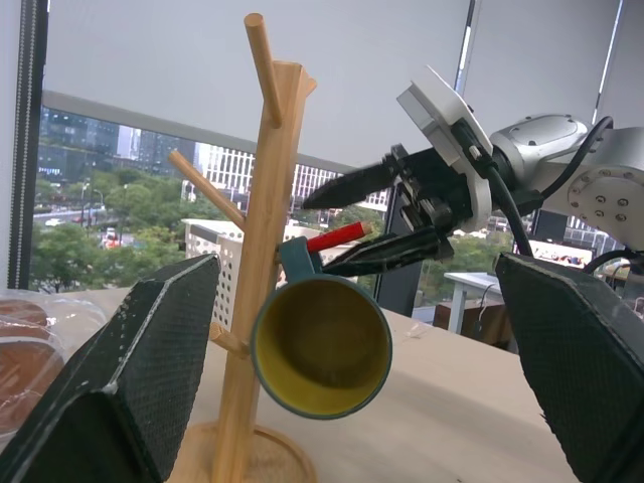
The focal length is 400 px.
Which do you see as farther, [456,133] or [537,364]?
[456,133]

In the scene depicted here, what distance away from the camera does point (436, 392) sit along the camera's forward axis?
472mm

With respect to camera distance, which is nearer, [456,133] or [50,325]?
[456,133]

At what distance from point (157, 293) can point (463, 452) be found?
37.6cm

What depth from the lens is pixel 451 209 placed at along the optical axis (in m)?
0.257

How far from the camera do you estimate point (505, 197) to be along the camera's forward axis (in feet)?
0.763

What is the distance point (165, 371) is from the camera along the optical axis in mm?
69

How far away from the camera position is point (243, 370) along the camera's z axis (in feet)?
0.851

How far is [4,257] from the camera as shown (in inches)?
23.64

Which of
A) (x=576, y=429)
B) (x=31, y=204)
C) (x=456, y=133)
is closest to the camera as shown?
(x=576, y=429)

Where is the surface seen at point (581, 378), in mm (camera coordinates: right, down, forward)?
(44, 23, 67)

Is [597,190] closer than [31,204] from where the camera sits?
Yes

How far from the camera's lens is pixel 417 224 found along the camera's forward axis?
28.1 centimetres

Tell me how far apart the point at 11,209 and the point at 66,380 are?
2.319 feet

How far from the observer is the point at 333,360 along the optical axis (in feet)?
0.833

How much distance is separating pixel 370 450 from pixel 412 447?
4.0 cm

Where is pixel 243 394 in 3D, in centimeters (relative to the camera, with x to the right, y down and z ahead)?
(-5.3, 10.1, 26.4)

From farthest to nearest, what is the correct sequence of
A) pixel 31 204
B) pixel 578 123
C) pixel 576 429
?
pixel 31 204 > pixel 578 123 > pixel 576 429

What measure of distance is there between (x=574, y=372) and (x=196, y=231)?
0.586 m

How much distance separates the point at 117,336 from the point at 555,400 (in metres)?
0.079

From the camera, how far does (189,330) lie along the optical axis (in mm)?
81

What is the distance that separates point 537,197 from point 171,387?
26.2 centimetres

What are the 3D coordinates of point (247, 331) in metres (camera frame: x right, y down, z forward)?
(-0.048, 0.056, 0.252)
